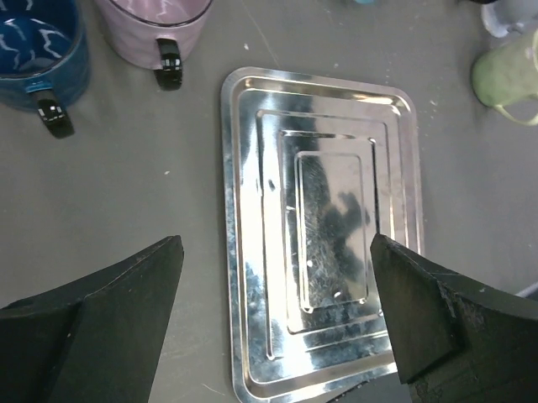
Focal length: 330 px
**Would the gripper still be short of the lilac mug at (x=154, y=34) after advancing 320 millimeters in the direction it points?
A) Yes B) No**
B) No

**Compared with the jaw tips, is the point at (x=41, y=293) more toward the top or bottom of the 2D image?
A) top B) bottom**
B) bottom

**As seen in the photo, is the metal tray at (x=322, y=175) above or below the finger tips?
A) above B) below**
A) above

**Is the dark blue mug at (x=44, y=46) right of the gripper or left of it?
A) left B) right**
A) left

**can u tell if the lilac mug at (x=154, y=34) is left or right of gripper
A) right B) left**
B) left

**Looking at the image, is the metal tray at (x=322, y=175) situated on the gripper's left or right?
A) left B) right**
B) right

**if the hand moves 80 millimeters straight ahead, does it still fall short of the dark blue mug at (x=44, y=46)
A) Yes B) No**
A) Yes

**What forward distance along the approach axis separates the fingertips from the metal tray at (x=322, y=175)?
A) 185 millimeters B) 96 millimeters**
A) 185 millimeters

